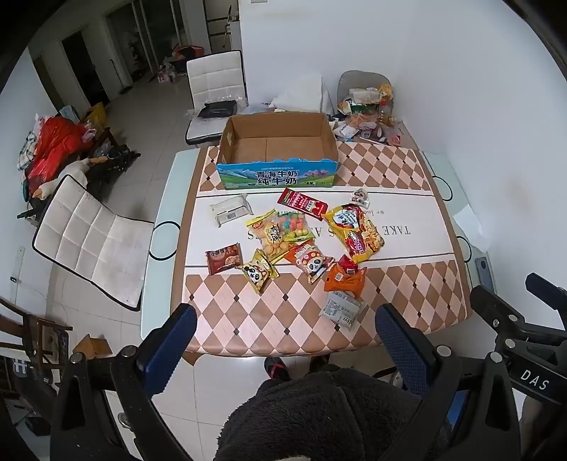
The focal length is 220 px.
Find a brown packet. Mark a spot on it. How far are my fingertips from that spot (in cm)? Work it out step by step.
Where the fingertips would meet: at (282, 296), depth ~ 13.1 cm
Brown packet: at (223, 259), depth ~ 54.1 cm
Ahead = object depth - fingertip depth = 54.1 - 13.1 = 41.0 cm
Right of the fingertips ~ -15.1 cm
Down from the fingertips ~ 1.5 cm
Total distance = sqrt(ahead**2 + right**2 + down**2) = sqrt(41.0**2 + (-15.1)**2 + 1.5**2) = 43.7 cm
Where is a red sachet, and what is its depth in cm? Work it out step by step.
Location: (301, 202)
Edge pixels: (281, 194), (325, 213)
Apparent size = sqrt((325 - 281)**2 + (213 - 194)**2) = 48 px
Actual size ~ 14.0 cm
Depth = focal length * actual size / apparent size = 220 * 14.0 / 48 = 64.2 cm
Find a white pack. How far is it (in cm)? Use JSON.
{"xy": [230, 211], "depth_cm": 59.6}
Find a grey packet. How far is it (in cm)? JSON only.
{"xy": [340, 309], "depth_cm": 49.3}
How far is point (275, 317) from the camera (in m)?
0.488
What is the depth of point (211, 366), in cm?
99.2
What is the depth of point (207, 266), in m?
0.535
